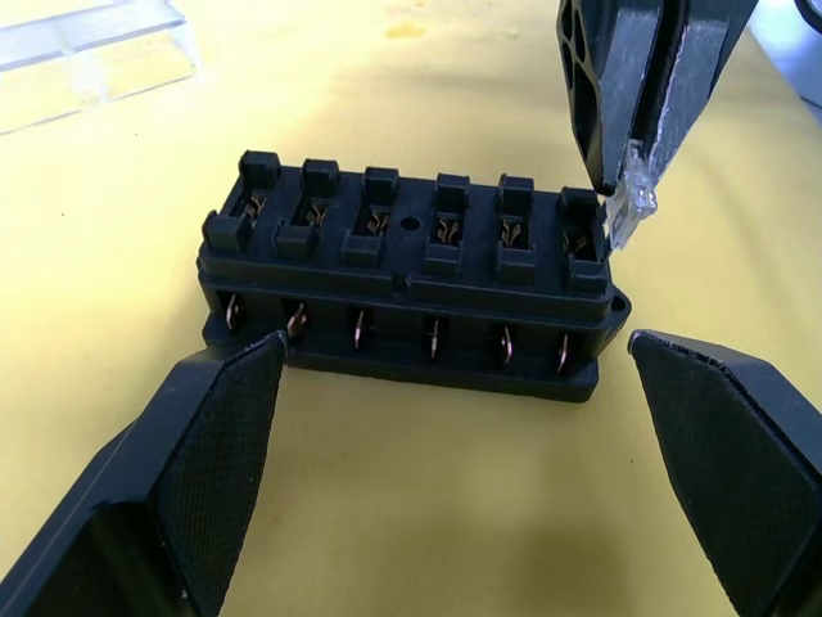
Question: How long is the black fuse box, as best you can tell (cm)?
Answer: About 10.3 centimeters

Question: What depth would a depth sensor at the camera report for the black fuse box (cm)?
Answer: About 10.8 centimeters

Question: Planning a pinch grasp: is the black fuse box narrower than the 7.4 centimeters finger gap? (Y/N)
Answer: Y

